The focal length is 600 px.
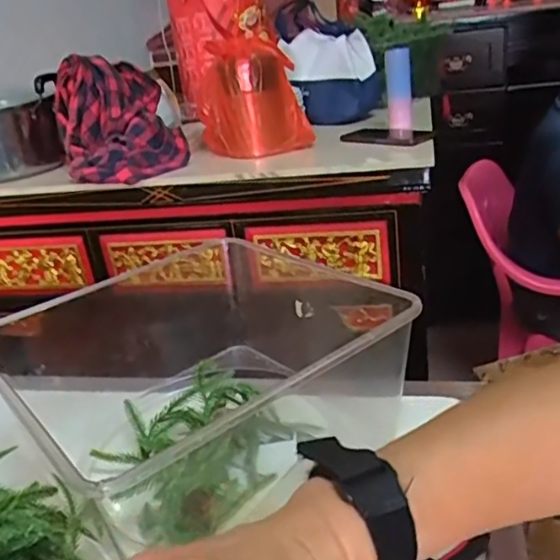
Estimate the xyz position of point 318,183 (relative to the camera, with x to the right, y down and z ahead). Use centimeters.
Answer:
(6.4, -15.9, 97.7)

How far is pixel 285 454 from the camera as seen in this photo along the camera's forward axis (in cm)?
55.5

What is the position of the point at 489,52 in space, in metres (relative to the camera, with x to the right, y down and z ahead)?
(0.603, -0.654, 1.696)

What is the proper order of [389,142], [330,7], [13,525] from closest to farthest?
1. [13,525]
2. [389,142]
3. [330,7]

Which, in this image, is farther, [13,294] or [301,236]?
[13,294]

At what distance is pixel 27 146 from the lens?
1154 millimetres

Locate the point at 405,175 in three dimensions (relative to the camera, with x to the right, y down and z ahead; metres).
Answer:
(0.195, -0.162, 0.921)

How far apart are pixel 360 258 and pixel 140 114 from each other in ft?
1.64

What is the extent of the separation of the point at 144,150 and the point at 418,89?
0.67m

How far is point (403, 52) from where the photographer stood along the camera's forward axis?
970 millimetres

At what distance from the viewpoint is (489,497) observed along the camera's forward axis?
265mm

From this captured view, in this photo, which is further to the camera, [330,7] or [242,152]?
[330,7]

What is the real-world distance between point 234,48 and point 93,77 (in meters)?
0.29

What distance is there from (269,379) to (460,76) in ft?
4.47

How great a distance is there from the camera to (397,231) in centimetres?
99.4

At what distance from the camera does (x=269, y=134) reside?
1048mm

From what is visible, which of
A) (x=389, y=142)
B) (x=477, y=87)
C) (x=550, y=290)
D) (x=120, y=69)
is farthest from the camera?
(x=477, y=87)

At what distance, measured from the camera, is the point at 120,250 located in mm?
1133

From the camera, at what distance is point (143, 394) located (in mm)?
689

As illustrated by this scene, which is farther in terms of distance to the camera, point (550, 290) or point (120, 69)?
point (550, 290)

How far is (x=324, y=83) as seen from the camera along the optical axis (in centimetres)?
123.8

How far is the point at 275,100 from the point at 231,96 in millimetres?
77

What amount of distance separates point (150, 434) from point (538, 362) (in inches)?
34.32
